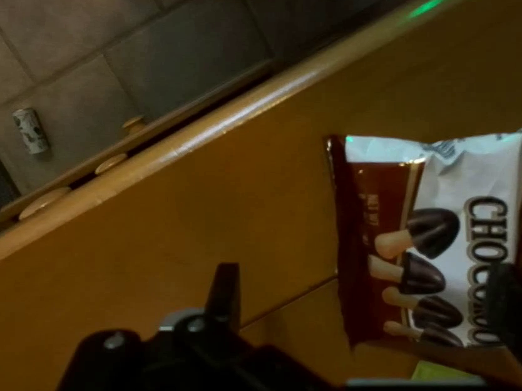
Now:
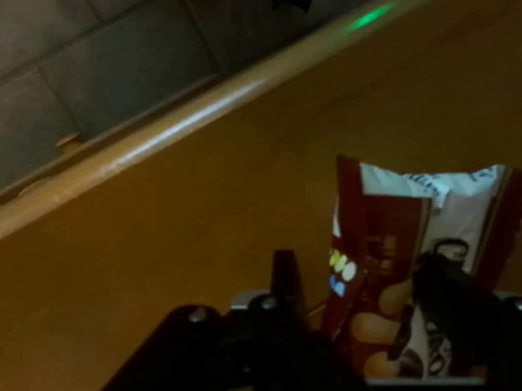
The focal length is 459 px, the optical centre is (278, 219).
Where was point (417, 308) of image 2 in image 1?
moved
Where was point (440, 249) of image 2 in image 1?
moved
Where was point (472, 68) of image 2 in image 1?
[520, 49]
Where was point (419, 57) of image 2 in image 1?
[471, 40]
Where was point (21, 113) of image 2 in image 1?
[88, 98]
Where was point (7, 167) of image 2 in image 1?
[75, 148]
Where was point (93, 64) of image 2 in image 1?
[153, 51]
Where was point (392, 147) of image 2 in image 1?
[445, 118]
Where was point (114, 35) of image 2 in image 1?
[174, 23]
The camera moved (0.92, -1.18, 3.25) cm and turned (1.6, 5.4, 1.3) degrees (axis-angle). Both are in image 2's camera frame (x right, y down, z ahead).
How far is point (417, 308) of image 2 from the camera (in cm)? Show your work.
Same point in image 1: it moved, so can't triangulate
Depth by eye ≈ 14.9 cm
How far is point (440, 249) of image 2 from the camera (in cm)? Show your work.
Same point in image 1: it moved, so can't triangulate
Depth by eye ≈ 14.3 cm
